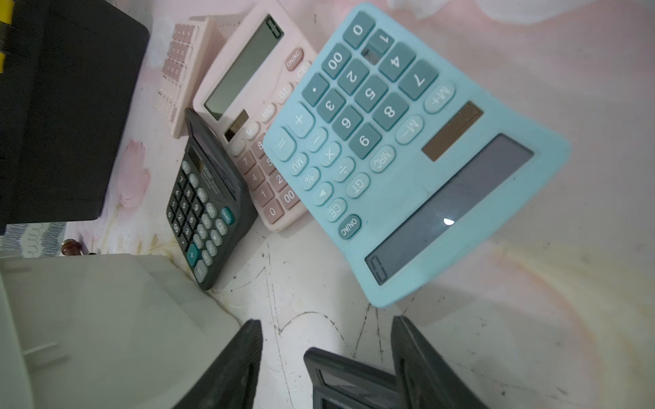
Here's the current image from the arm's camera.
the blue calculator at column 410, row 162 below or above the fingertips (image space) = Above.
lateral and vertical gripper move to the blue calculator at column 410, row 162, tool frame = Right: 4.9 centimetres and up: 4.6 centimetres.
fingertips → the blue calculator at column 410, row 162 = 9.5 centimetres.
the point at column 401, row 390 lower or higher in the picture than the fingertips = Lower.
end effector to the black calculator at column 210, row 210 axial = 13.4 centimetres.
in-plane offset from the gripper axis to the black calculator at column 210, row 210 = Left: 11.4 centimetres and down: 2.2 centimetres.
